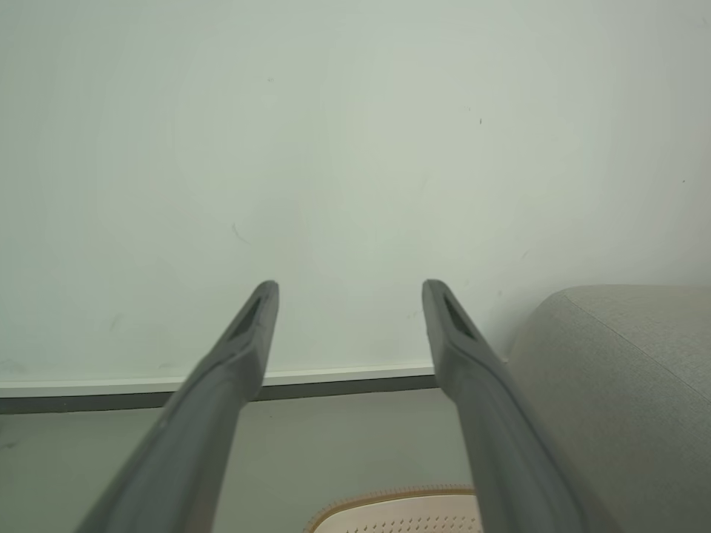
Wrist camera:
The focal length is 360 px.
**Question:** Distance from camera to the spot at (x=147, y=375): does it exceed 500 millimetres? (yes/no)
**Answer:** yes

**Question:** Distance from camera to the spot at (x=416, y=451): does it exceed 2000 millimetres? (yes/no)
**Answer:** no

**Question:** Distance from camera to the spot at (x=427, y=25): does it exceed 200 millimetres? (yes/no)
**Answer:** yes

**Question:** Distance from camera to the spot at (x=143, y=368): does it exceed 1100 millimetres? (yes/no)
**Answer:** no

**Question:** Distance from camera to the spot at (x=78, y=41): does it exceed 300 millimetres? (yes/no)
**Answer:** yes

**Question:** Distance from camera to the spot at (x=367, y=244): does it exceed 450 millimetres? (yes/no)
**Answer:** yes

